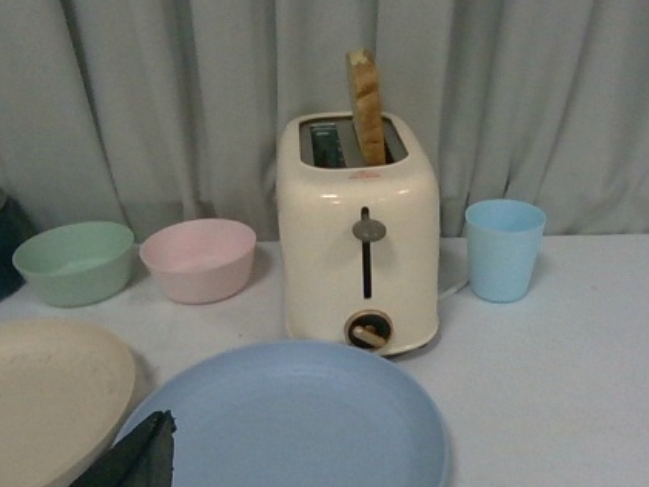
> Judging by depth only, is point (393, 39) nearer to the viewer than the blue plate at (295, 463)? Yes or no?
no
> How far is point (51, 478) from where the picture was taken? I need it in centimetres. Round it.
39 cm
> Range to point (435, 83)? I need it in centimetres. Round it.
60 cm
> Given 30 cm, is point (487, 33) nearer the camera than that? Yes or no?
no
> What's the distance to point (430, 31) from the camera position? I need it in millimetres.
577 mm
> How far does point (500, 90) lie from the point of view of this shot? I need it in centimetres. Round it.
61 cm
